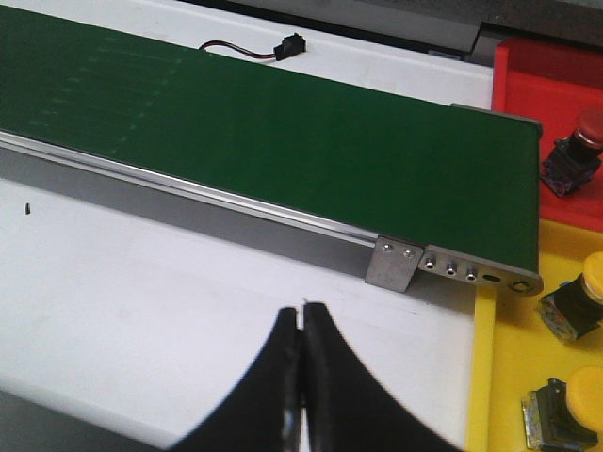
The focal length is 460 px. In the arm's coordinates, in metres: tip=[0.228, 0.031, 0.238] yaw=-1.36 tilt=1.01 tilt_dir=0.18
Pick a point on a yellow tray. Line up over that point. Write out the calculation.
Yellow tray: at (518, 353)
Spot straight below the gripper: below the image
Gap right in the image ≈ 0.169 m
Gap up in the image ≈ 0.084 m
Image right, in the arm's axes = (cos(yaw), sin(yaw)) = (cos(-1.36), sin(-1.36)) = (0.209, -0.978)
Image up, in the arm's axes = (-sin(yaw), cos(yaw)) = (0.978, 0.209)
Move = gap right · image right + gap up · image up = 0.169 · (0.209, -0.978) + 0.084 · (0.978, 0.209) = (0.117, -0.148) m
Target = tip + move = (0.228, 0.031) + (0.117, -0.148) = (0.345, -0.117) m
Distance to move = √(0.117² + (-0.148)²) = 0.189 m
Lined up to begin with (within 0.02 m)? 0.189 ≥ 0.02, so no
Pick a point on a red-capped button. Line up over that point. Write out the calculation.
Red-capped button: at (591, 118)
Spot straight below the gripper: below the image
Gap right in the image ≈ 0.249 m
Gap up in the image ≈ 0.255 m
Image right, in the arm's axes = (cos(yaw), sin(yaw)) = (cos(-1.36), sin(-1.36)) = (0.209, -0.978)
Image up, in the arm's axes = (-sin(yaw), cos(yaw)) = (0.978, 0.209)
Move = gap right · image right + gap up · image up = 0.249 · (0.209, -0.978) + 0.255 · (0.978, 0.209) = (0.301, -0.190) m
Target = tip + move = (0.228, 0.031) + (0.301, -0.190) = (0.529, -0.159) m
Distance to move = √(0.301² + (-0.190)²) = 0.356 m
Lined up to begin with (within 0.02 m)? 0.356 ≥ 0.02, so no
